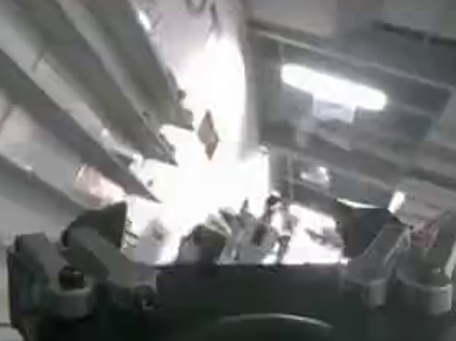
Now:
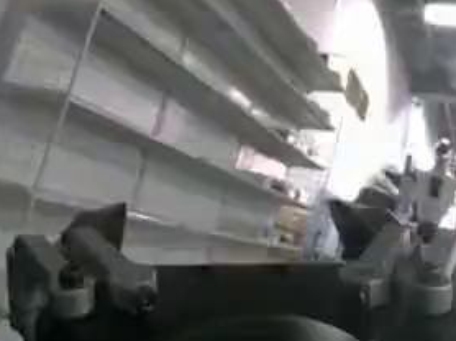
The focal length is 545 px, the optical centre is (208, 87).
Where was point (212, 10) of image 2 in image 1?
[75, 29]
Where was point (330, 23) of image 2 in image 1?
[194, 63]
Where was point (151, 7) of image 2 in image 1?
[13, 11]
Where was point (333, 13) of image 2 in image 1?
[200, 54]
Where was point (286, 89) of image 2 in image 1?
[137, 118]
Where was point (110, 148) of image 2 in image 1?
out of view
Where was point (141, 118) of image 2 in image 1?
out of view
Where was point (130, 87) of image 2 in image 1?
out of view
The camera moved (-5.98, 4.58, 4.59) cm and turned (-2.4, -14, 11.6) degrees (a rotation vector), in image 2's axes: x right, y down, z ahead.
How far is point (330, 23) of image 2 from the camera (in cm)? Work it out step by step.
Same point in image 1: (194, 63)
Lens distortion: small
With the camera's turn undone = (194, 63) rotated by (2.4, 14, -11.6) degrees = (321, 29)
Shift in x = 321 − 330 = -9 px, too small to triangulate
Estimated depth ≈ 456.2 cm
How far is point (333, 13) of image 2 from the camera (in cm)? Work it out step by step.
Same point in image 1: (200, 54)
Lens distortion: small
With the camera's turn undone = (200, 54) rotated by (2.4, 14, -11.6) degrees = (326, 19)
Shift in x = 326 − 333 = -7 px, too small to triangulate
Estimated depth ≈ 459.7 cm
